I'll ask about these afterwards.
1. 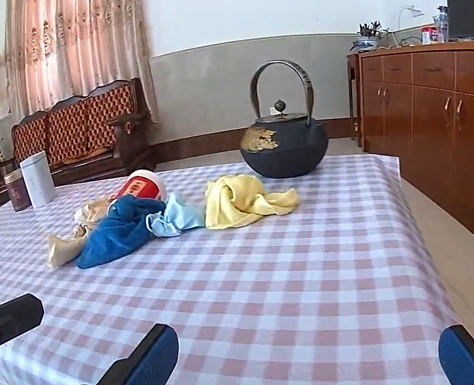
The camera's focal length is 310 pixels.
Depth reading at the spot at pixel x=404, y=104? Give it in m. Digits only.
1.45

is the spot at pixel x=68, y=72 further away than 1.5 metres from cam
Yes

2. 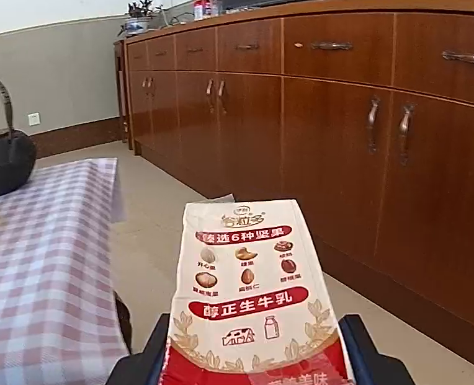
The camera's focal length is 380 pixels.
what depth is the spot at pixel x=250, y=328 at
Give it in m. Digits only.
0.10

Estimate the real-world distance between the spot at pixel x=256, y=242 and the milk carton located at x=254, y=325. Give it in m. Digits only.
0.04

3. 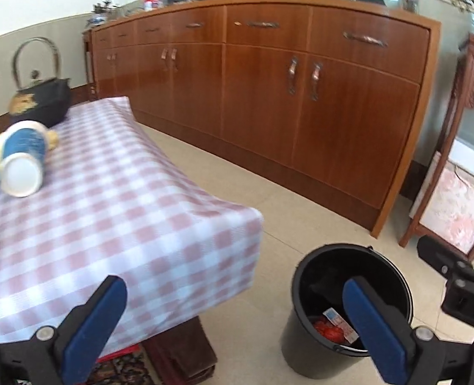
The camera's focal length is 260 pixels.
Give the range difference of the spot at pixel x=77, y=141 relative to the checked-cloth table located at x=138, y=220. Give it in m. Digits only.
0.14

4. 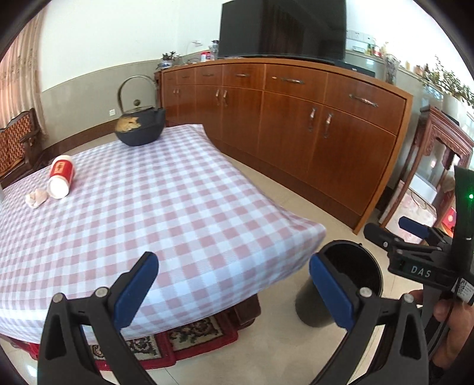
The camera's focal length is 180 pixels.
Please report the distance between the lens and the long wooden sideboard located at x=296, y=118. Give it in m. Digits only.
0.83

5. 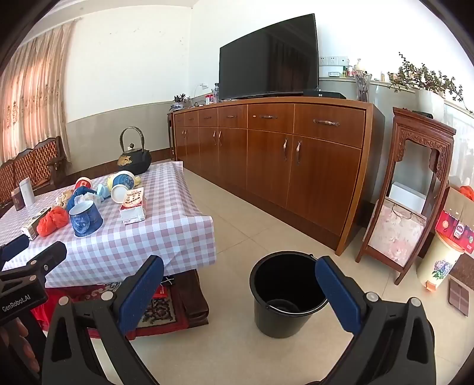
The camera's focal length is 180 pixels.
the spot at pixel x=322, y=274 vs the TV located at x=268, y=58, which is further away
TV located at x=268, y=58

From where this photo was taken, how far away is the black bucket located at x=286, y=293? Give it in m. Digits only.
0.62

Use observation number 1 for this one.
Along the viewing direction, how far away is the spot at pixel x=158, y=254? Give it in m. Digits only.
0.34

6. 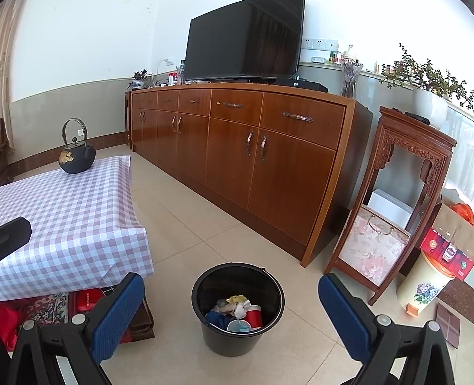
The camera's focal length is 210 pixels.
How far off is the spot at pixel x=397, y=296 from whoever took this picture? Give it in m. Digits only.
0.73

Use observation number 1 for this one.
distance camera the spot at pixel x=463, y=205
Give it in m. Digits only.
1.02

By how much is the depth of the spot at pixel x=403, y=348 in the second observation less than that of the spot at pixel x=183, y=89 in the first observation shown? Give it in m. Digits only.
1.88

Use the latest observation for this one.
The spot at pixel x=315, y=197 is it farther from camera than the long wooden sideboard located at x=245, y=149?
No

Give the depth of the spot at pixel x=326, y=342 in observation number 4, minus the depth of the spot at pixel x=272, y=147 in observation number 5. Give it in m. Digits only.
-0.62

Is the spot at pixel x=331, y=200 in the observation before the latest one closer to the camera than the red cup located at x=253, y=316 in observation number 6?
No

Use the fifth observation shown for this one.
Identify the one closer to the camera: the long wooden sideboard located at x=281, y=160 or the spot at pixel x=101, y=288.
spot at pixel x=101, y=288

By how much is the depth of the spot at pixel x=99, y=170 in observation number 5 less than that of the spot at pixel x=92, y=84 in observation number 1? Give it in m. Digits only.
0.46

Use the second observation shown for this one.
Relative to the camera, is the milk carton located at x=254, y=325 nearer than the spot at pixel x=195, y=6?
Yes

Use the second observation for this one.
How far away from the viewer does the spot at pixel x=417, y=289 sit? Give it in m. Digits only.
0.80

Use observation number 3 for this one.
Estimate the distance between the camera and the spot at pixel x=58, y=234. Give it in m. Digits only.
0.18

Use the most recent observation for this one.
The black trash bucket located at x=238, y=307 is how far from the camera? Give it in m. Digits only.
0.53

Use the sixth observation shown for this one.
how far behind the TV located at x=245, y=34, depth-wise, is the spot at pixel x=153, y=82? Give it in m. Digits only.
1.06

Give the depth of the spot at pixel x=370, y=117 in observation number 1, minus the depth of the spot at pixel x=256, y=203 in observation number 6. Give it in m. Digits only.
0.91

